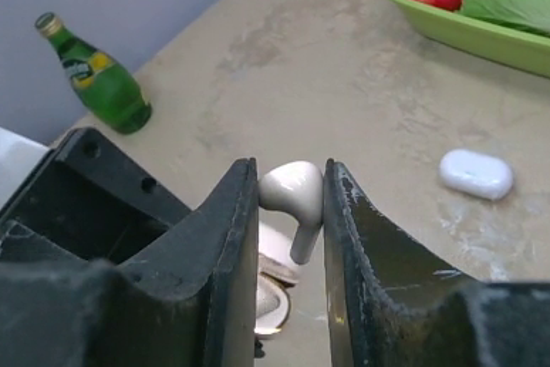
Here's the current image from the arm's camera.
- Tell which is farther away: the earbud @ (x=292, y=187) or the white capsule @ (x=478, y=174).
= white capsule
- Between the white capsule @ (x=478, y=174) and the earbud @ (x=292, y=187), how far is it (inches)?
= 16
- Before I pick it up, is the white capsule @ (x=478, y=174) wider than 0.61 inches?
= yes
